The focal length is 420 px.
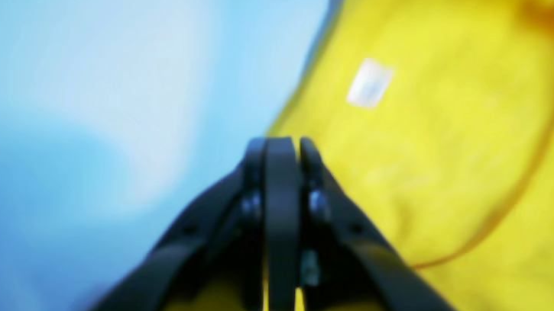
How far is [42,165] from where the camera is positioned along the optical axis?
0.17 metres

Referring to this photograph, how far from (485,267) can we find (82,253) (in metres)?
0.18

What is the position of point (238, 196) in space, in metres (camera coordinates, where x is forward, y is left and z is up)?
(0.094, 0.009, -0.009)

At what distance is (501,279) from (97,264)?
185mm

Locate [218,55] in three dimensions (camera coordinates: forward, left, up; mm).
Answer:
(173, 24, 40)

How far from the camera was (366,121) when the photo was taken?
182 millimetres

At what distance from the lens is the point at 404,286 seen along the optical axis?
68 mm

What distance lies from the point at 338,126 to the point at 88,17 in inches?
4.35

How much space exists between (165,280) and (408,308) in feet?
0.13

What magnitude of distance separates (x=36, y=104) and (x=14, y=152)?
2.2 cm

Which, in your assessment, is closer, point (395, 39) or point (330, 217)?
point (330, 217)

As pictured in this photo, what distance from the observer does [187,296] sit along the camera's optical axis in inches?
2.85

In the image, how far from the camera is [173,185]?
171 millimetres

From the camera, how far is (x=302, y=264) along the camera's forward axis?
0.10 metres

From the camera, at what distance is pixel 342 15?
17.6cm

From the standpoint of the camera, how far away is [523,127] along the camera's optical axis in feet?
0.62

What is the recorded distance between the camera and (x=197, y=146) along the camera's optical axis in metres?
0.17

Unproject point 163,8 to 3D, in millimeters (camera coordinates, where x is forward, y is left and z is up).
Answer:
(171, 45, 59)

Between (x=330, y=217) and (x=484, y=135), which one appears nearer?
(x=330, y=217)

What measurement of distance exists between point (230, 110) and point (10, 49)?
9.1 cm
